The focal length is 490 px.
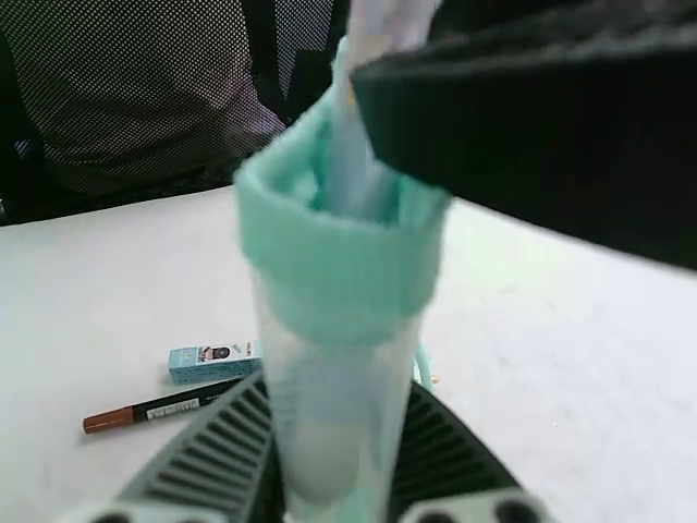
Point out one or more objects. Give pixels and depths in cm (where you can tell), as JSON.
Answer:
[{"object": "mint-green pouch", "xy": [339, 274]}, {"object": "small blue box", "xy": [212, 361], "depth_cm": 30.2}]

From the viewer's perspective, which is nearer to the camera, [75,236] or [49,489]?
[49,489]

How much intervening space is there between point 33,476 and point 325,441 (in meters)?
0.247

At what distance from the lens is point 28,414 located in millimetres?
285

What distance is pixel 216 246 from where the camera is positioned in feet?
1.383

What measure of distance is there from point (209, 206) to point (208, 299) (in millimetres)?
135

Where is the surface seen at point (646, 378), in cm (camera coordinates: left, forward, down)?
(-19.2, 31.9, 7.5)

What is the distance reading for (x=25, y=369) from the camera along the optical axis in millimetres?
311

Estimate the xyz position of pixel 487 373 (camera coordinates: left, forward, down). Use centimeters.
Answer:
(-8.9, 31.9, 7.1)

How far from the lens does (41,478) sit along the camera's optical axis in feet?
0.834

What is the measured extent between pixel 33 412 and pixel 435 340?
0.251 meters

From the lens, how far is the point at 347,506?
3.61 inches

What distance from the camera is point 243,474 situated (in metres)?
0.087

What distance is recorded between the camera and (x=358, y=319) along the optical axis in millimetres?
71

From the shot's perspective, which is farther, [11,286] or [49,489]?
[11,286]

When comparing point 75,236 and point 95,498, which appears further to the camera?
point 75,236

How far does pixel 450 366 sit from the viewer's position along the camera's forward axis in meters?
0.323

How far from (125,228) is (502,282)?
0.328 meters
